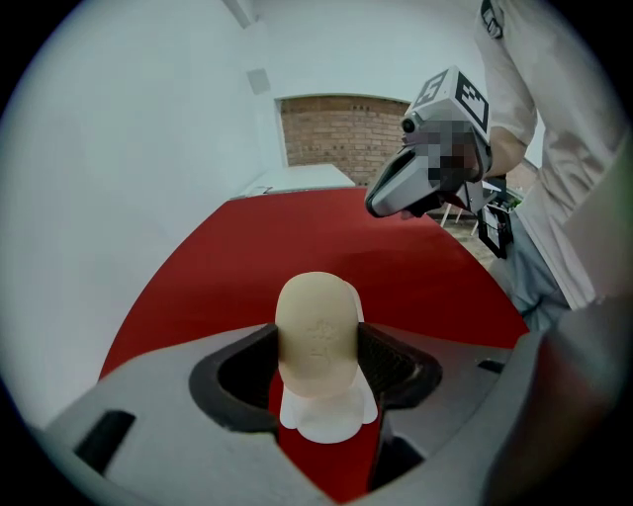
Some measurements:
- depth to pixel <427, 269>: 24 cm
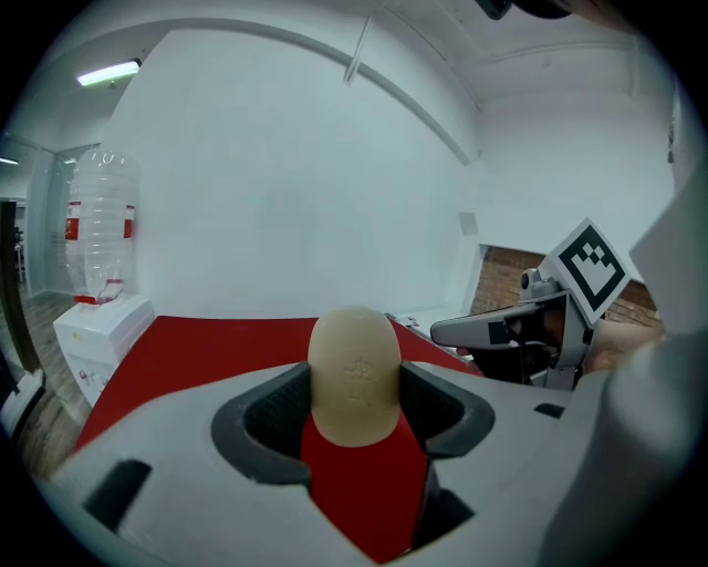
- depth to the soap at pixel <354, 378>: 10 cm
